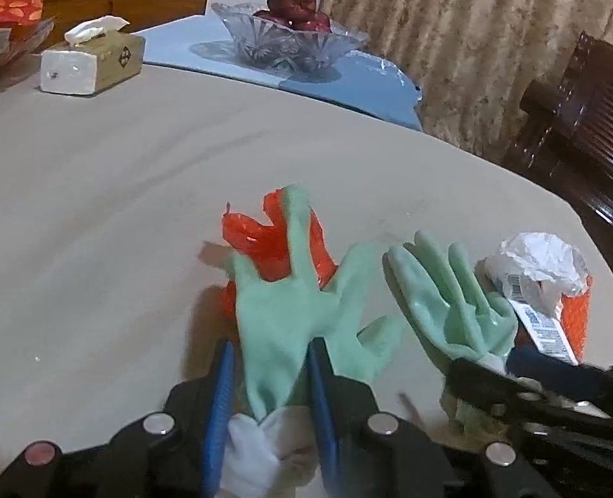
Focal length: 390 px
<question>Are the camera and the spot at pixel (139, 298) separated by more than 30 cm?
A) Yes
B) No</question>
<answer>B</answer>
<question>From the camera, how far is the spot at pixel (541, 162)?
A) 78.4 cm
B) 118.2 cm</question>
<answer>B</answer>
<question>Judging from the image, how far is the spot at pixel (139, 298) from the spot at pixel (454, 304)?
A) 10.6 cm
B) 18.1 cm</question>
<answer>B</answer>
<question>The spot at pixel (310, 33) vs the spot at pixel (454, 304): is the first one farther from the camera?
A) No
B) Yes</question>
<answer>B</answer>
<question>i need the depth for the spot at pixel (69, 476)
A) 3.1 cm
B) 5.9 cm</question>
<answer>B</answer>
<question>What is the depth value of the spot at pixel (376, 73)?
A) 17.8 cm
B) 78.0 cm
C) 37.2 cm
D) 163.4 cm</question>
<answer>B</answer>
<question>How far from the spot at pixel (585, 244) is the spot at pixel (541, 162)?
A) 93.8 cm
B) 133.8 cm</question>
<answer>A</answer>
